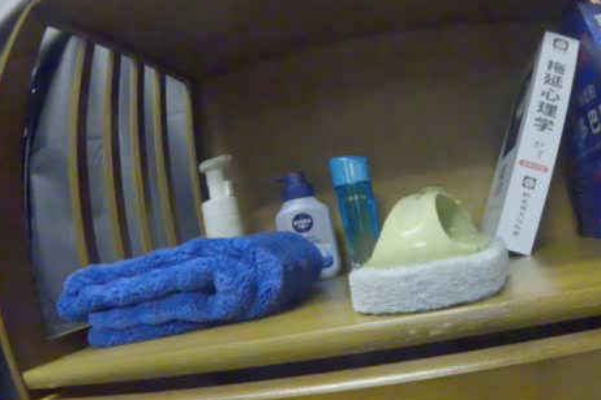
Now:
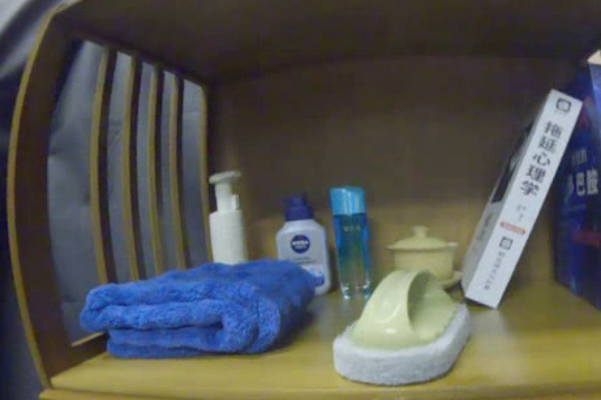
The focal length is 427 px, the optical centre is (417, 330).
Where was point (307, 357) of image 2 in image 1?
[316, 311]
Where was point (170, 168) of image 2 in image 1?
[157, 164]
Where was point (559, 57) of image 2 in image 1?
[544, 20]
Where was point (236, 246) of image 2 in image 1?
[232, 229]
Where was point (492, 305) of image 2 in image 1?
[524, 252]
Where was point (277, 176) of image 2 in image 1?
[272, 164]
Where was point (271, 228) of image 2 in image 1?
[270, 213]
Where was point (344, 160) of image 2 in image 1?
[341, 140]
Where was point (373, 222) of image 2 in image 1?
[379, 195]
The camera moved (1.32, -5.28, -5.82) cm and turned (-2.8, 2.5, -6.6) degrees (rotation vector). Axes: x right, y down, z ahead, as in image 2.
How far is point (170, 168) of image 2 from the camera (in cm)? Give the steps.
Match in image 1: (157, 164)
Lens distortion: too large to triangulate
Estimated depth ≈ 42.3 cm
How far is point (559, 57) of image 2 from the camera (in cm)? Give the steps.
Match in image 1: (544, 20)
Lens distortion: too large to triangulate
Estimated depth ≈ 47.0 cm
